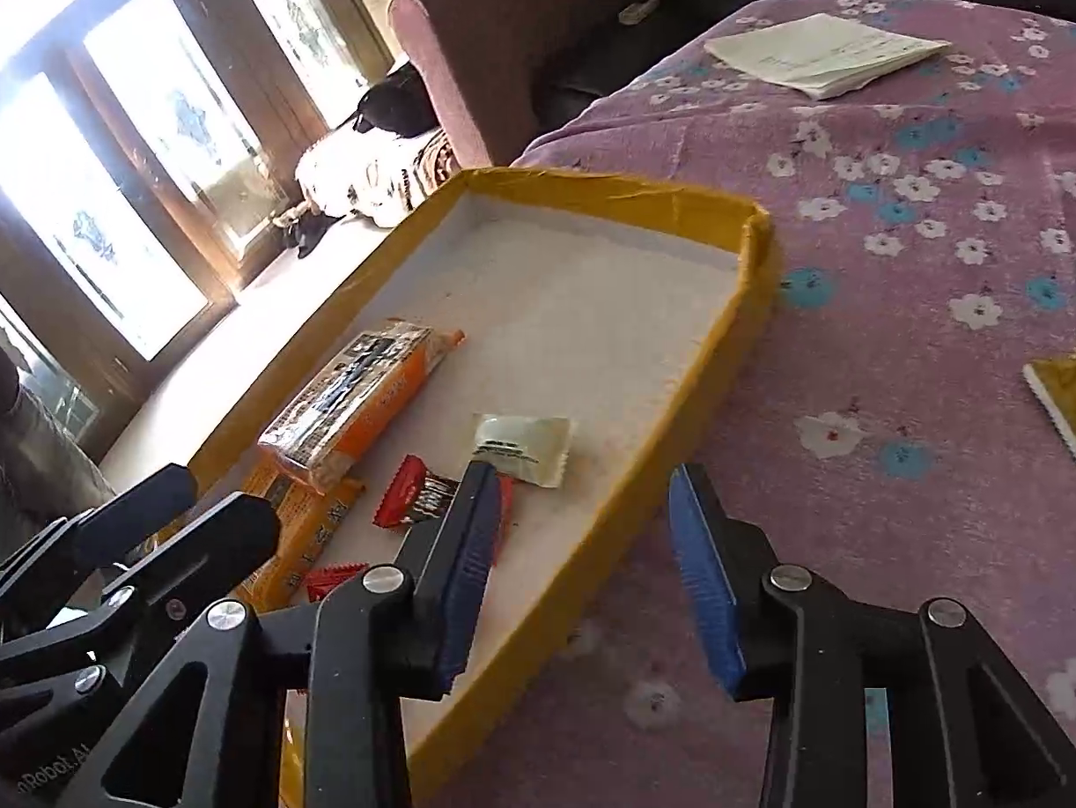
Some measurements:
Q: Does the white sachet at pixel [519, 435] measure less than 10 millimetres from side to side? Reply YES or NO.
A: NO
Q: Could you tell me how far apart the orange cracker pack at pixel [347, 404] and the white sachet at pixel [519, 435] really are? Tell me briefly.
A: Around 94 millimetres.
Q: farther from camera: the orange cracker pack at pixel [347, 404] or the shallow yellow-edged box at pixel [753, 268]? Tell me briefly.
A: The orange cracker pack, I'd say.
